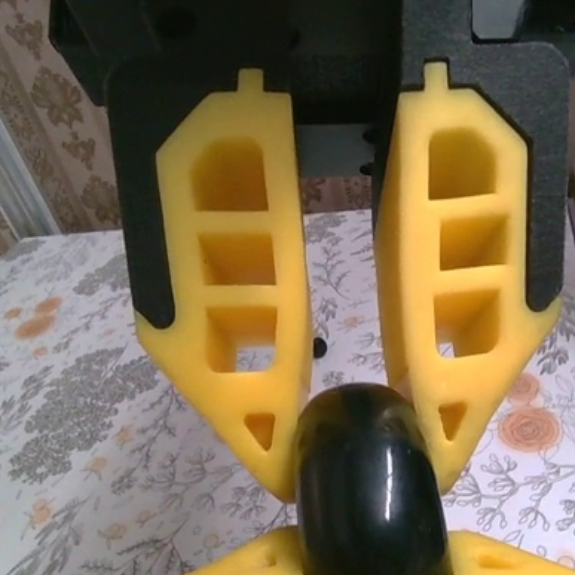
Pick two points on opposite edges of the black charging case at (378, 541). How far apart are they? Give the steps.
True size ≈ 1.8 cm
Edge pixels: (305, 550), (447, 533)
Apparent size = √((447 − 305)² + (550 − 533)²) = 143 px
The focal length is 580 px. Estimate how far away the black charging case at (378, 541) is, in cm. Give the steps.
Distance = focal length × true size ÷ apparent size = 580 × 1.8 ÷ 143 = 7.3 cm
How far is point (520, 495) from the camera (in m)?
0.336
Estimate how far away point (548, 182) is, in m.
0.088
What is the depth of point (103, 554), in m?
0.350
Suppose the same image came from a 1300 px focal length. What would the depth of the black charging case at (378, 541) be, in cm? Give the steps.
Distance = focal length × true size ÷ apparent size = 1300 × 1.8 ÷ 143 = 16.4 cm
